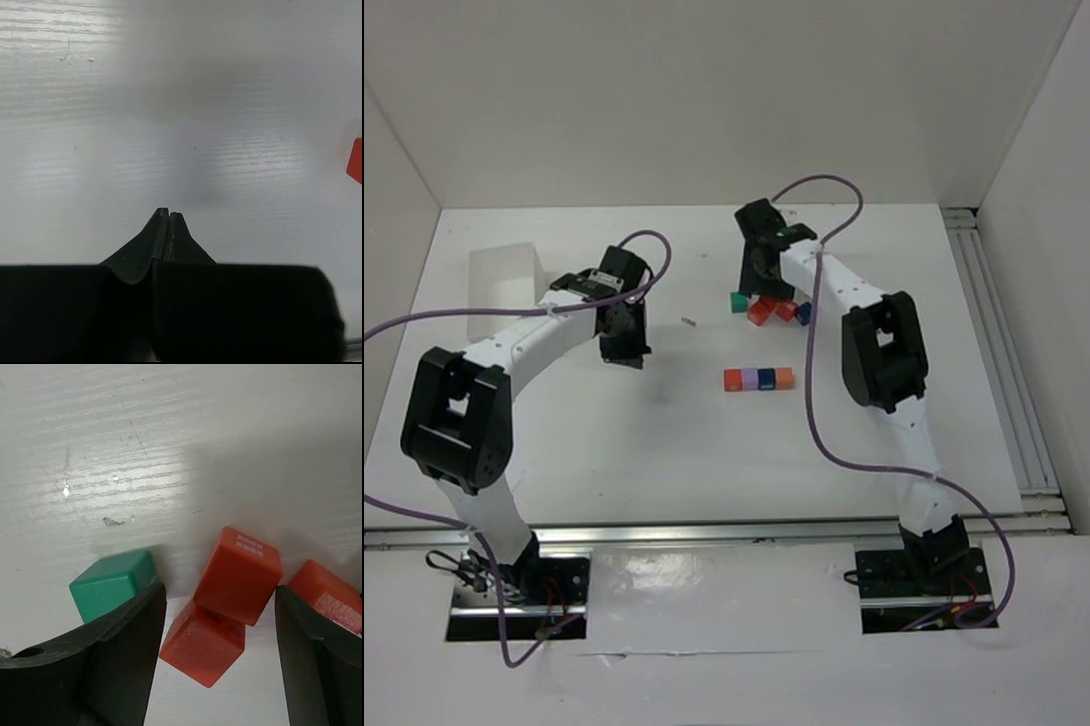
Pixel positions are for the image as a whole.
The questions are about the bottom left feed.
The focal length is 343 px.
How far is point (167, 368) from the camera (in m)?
0.14
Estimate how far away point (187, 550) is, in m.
0.17
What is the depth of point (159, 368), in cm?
14.4
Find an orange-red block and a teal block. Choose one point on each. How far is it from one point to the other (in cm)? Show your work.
Orange-red block: at (329, 596), depth ~ 14.2 cm
Teal block: at (111, 584), depth ~ 14.5 cm
Difference across the image ~ 9.2 cm
Depth difference = 14.5 - 14.2 = 0.3 cm
Straight-line distance = sqrt(difference across the image**2 + depth difference**2) = sqrt(9.2**2 + 0.3**2) = 9.2 cm
